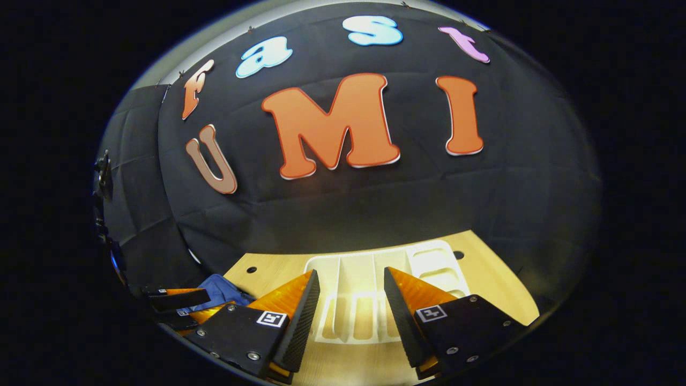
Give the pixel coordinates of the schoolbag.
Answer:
[219,287]

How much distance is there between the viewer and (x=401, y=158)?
43.4cm

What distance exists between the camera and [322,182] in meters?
0.506

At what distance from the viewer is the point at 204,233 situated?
703 mm

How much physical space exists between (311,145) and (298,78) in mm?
246

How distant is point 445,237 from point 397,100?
0.529m

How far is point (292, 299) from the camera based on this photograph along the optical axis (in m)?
0.110

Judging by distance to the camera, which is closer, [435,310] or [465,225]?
[435,310]

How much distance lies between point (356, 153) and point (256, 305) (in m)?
0.427

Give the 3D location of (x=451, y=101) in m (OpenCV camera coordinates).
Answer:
(0.294, -0.300, 0.333)

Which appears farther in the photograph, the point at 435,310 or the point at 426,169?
the point at 426,169

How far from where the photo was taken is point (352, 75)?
345 millimetres

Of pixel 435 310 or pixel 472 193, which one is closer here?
pixel 435 310

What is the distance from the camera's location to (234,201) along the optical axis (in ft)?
1.931

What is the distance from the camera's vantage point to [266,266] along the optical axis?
0.631 metres

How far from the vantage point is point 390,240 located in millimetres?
573

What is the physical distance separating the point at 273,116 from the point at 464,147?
567mm

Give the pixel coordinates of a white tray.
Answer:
[429, 262]

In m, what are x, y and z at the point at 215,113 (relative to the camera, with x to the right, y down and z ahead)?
(-0.496, -0.363, 0.437)
